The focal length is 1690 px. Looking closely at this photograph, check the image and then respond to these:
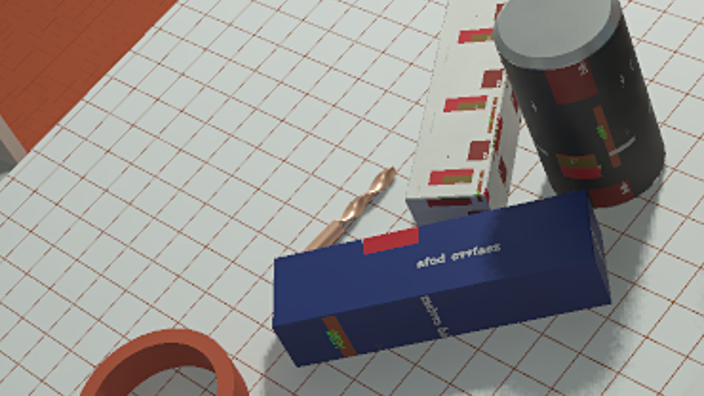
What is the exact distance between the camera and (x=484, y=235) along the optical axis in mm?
895

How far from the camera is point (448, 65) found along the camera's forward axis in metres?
0.99

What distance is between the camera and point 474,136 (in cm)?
94.6

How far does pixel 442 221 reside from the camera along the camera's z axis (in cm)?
91.0

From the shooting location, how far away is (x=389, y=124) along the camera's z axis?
1025 mm
